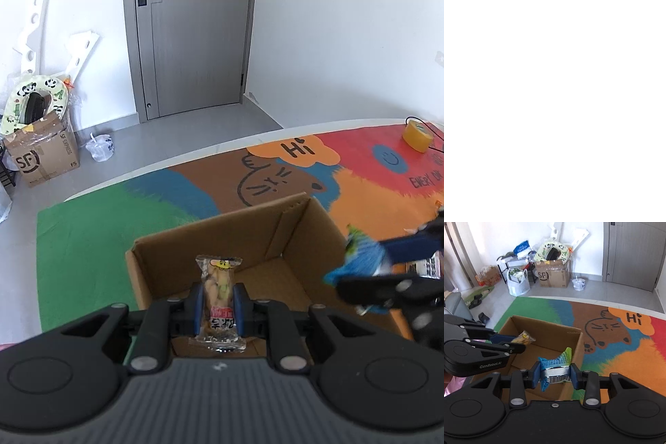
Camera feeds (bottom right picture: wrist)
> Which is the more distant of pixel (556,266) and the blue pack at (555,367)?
pixel (556,266)
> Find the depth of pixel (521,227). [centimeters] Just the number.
131.2
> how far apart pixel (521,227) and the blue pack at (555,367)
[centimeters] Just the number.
199.7
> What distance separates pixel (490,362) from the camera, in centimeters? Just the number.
12.0
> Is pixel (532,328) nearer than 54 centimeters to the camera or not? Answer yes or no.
yes
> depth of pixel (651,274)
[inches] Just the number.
49.9
